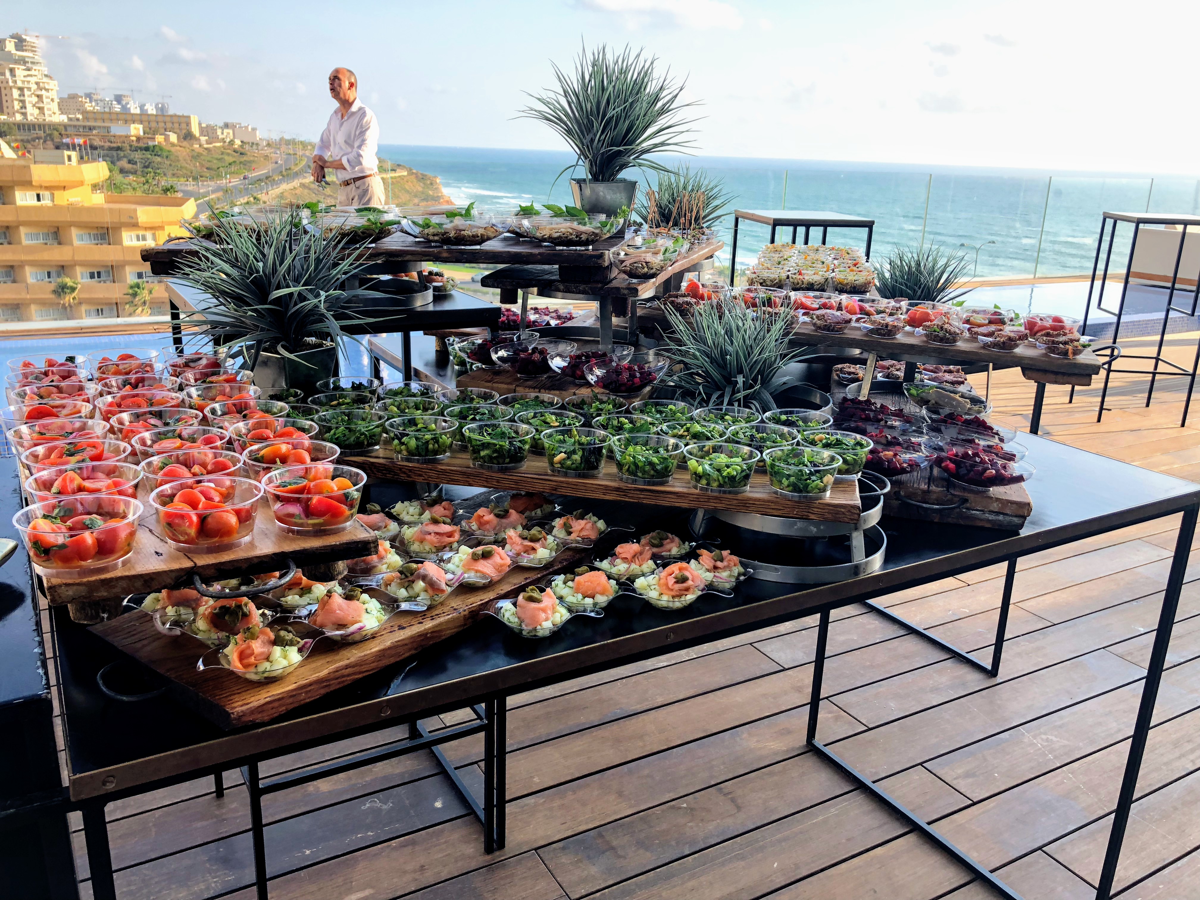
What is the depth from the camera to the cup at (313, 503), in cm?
87.5
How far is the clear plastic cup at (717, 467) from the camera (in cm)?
115.3
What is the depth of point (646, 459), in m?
1.167
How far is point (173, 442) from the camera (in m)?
0.959
